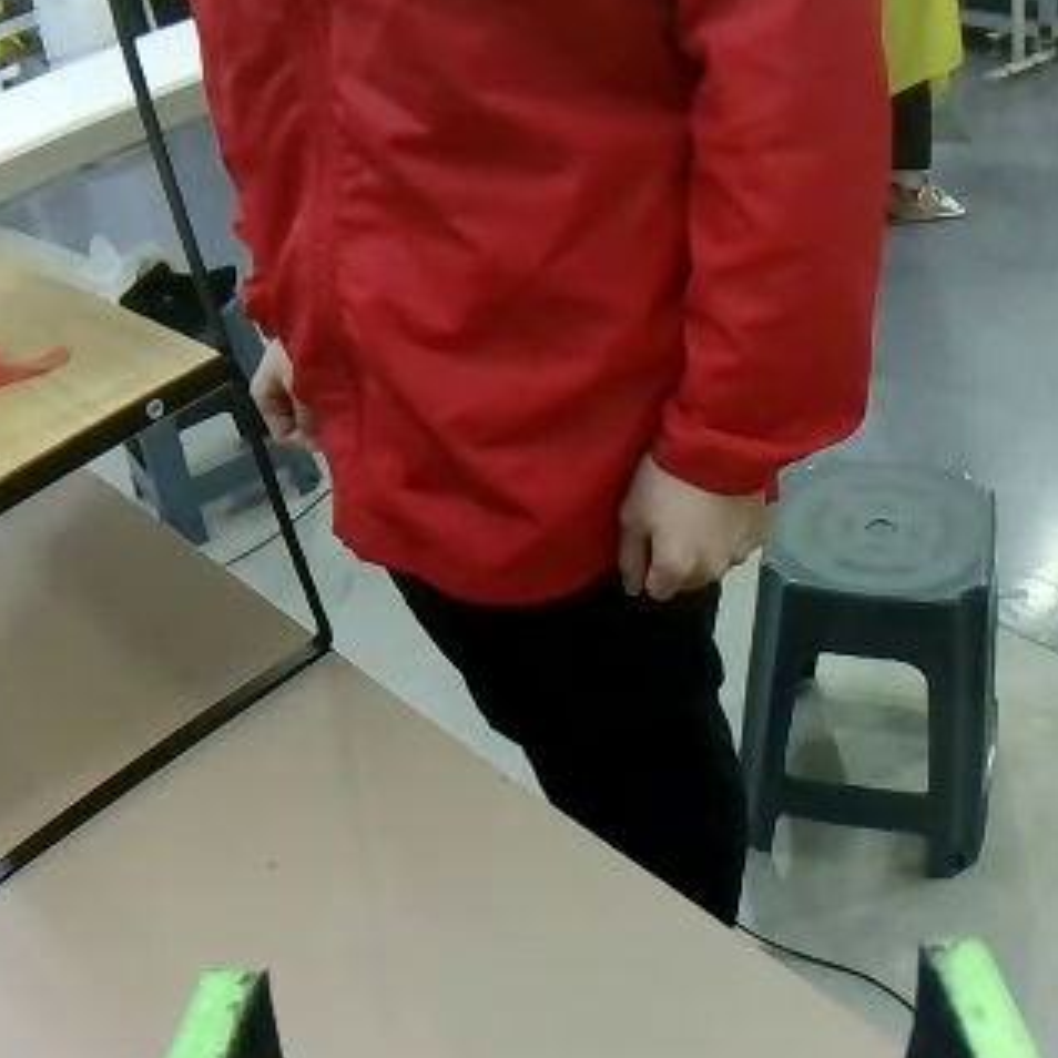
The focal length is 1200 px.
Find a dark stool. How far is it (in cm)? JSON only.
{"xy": [883, 563], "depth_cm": 127.3}
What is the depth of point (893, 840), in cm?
144.7
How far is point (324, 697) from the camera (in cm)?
55.1
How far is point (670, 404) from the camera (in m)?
0.59
